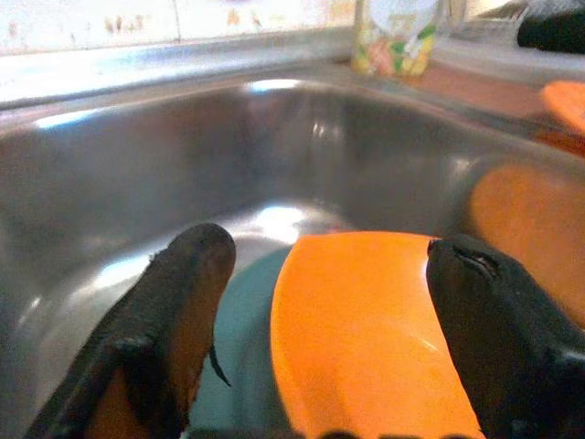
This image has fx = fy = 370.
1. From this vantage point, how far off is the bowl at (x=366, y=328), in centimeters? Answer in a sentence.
In this image, the depth of the bowl at (x=366, y=328) is roughly 24.6 centimeters.
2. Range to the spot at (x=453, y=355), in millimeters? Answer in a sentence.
In this image, the depth of the spot at (x=453, y=355) is roughly 85 millimeters.
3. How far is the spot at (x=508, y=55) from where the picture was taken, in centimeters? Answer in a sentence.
The camera is separated from the spot at (x=508, y=55) by 37.1 centimeters.
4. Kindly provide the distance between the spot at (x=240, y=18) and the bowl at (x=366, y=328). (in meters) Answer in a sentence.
The spot at (x=240, y=18) and the bowl at (x=366, y=328) are 0.334 meters apart.
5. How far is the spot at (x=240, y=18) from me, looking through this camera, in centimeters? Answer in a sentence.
The z-distance from the camera to the spot at (x=240, y=18) is 38.7 centimeters.
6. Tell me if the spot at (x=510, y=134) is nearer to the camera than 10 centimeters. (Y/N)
N
